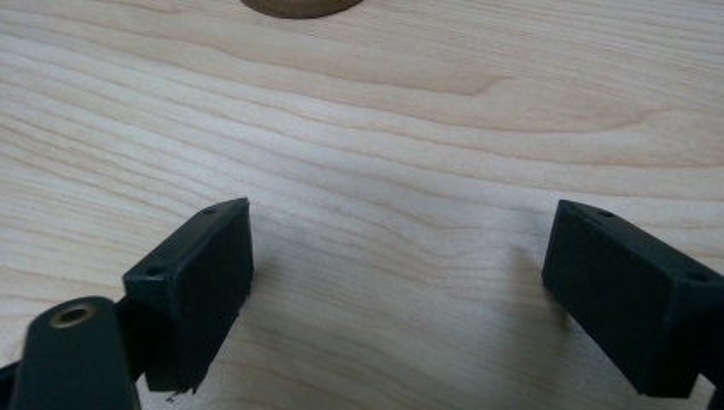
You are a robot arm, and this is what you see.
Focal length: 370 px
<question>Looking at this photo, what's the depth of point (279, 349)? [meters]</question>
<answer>0.093 meters</answer>
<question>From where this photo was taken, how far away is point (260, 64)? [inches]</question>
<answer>5.5 inches</answer>
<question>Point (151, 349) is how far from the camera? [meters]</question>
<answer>0.061 meters</answer>
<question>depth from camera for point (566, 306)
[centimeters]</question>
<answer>8.4 centimeters</answer>
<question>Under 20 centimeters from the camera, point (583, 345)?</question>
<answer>yes</answer>
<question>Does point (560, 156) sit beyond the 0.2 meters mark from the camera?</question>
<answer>no</answer>
